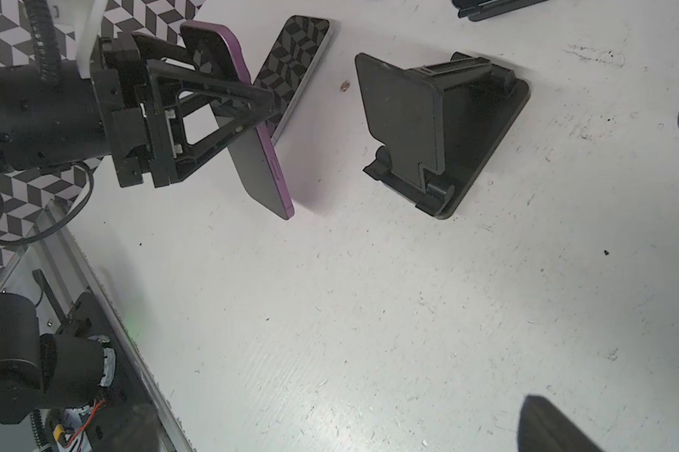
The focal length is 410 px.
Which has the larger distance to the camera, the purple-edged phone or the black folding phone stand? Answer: the purple-edged phone
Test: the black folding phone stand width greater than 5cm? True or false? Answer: true
